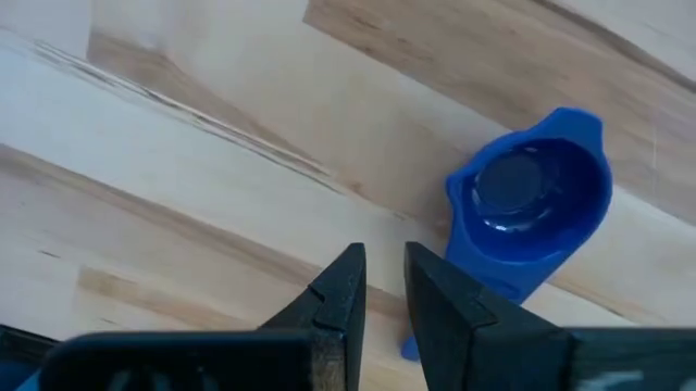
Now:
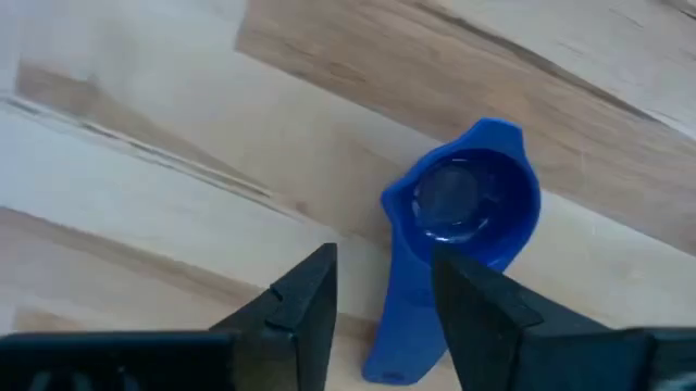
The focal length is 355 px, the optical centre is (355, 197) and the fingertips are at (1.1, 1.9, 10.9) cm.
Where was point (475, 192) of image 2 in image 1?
[539, 182]
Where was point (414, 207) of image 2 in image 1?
[473, 194]
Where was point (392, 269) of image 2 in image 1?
[446, 255]
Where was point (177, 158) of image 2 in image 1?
[239, 132]
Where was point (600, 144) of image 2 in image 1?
[675, 137]
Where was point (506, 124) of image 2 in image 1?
[586, 114]
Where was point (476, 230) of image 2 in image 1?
[535, 220]
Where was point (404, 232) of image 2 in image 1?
[464, 220]
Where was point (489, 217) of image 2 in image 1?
[551, 208]
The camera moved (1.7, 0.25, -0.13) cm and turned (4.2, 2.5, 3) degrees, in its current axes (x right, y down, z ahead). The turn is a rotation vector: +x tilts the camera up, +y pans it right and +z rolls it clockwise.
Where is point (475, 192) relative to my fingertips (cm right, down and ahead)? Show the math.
Same point in image 1: (539, 182)
Lens distortion: small
Without the rotation = (539, 182) rotated by (-4.2, -2.5, -3) degrees = (519, 199)
Disparity in x = 519 - 475 = 44 px
Pixels from centre = 519 - 355 = 164 px
Depth = (focal length × move right - pixels from centre × move ahead) / disparity = (355 × 1.7 - 164 × (-0.13)) / 44 = (603.5 - (-21.32)) / 44 = 624.82 / 44 = 14.2 cm
Right of the camera = (x - centre x) × depth / focal length = (475 - 355) × 14.2 / 355 = 4.8 cm
Down from the camera = (y - centre y) × depth / focal length = (192 - 197) × 14.2 / 355 = -0.2 cm
From the fingertips = (right, down, depth) - fingertips = (4.8, -0.2, 14.2) - (1.1, 1.9, 10.9) = (3.7, -2.1, 3.3) cm
Is that point where the fingertips would close? no
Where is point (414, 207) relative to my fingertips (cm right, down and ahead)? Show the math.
Same point in image 1: (473, 194)
Lens distortion: small
Without the rotation = (473, 194) rotated by (-4.2, -2.5, -3) degrees = (457, 214)
Disparity in x = 457 - 414 = 43 px
Pixels from centre = 457 - 355 = 102 px
Depth = (focal length × move right - pixels from centre × move ahead) / disparity = (355 × 1.7 - 102 × (-0.13)) / 43 = (603.5 - (-13.26)) / 43 = 616.76 / 43 = 14.3 cm
Right of the camera = (x - centre x) × depth / focal length = (414 - 355) × 14.3 / 355 = 2.4 cm
Down from the camera = (y - centre y) × depth / focal length = (207 - 197) × 14.3 / 355 = 0.4 cm
From the fingertips = (right, down, depth) - fingertips = (2.4, 0.4, 14.3) - (1.1, 1.9, 10.9) = (1.3, -1.5, 3.4) cm
Is that point where the fingertips would close? no
